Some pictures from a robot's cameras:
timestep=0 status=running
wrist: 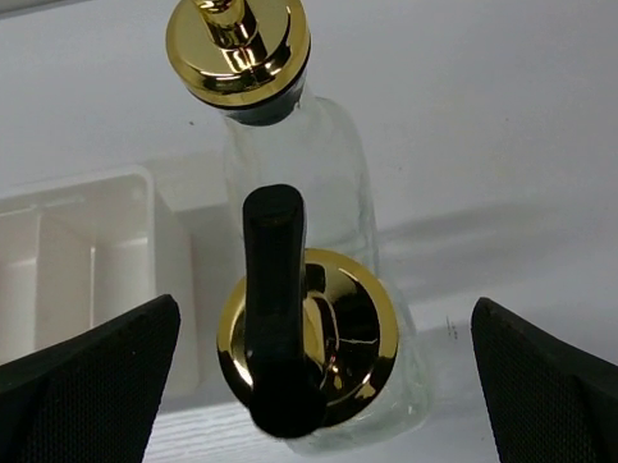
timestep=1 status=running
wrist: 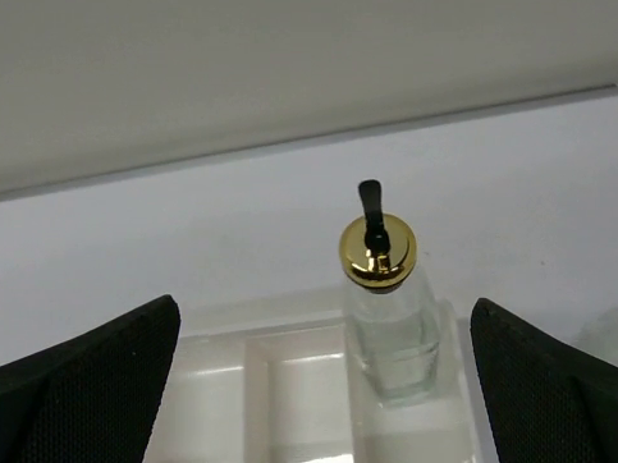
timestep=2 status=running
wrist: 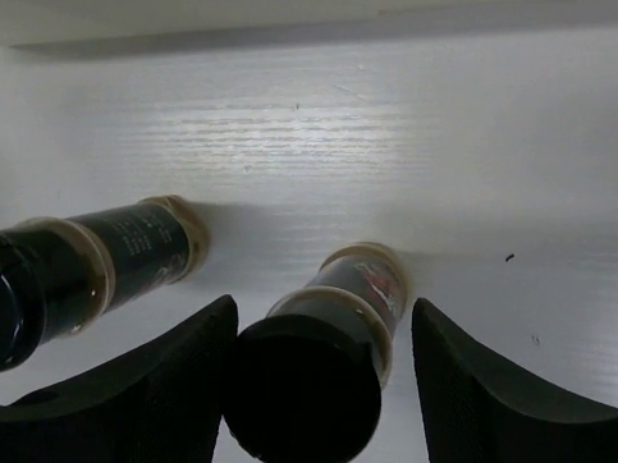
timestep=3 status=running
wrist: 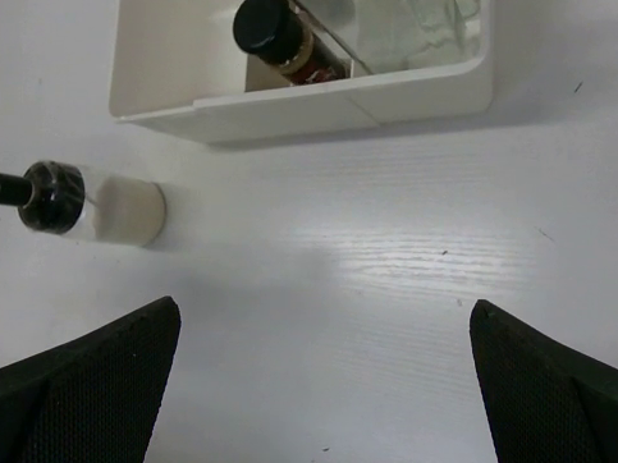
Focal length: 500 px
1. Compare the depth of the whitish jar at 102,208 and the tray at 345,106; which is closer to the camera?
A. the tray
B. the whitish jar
A
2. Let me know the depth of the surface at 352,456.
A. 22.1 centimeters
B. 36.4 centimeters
B
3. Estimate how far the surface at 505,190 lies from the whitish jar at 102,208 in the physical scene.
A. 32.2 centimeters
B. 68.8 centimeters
A
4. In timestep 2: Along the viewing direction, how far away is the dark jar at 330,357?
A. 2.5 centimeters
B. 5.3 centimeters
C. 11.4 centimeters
C
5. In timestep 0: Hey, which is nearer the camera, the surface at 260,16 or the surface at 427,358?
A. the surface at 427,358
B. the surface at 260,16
B
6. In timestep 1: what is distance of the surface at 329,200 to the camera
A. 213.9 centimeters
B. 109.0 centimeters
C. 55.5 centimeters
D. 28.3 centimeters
C
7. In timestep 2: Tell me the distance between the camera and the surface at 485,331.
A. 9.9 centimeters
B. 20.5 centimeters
B
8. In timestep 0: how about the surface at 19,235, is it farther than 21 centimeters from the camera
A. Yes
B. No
A
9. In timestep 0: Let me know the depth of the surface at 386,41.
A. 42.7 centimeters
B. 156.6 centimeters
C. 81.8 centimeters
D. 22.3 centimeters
A
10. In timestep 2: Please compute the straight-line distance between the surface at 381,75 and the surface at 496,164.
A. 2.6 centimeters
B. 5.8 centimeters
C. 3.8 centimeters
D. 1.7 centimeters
B
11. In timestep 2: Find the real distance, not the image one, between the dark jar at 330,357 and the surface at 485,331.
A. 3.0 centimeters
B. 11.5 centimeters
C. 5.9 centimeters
B
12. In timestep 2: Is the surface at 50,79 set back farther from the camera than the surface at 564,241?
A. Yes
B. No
A
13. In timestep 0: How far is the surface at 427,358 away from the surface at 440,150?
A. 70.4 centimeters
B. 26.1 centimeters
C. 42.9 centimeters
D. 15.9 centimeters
D
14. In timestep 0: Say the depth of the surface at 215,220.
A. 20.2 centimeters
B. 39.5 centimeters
B
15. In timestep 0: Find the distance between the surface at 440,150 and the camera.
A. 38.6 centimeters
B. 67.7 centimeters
A
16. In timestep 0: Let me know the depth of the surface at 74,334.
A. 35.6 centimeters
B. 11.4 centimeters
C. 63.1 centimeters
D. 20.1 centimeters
A
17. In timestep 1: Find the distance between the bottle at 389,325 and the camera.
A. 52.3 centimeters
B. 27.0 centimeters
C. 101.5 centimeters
B
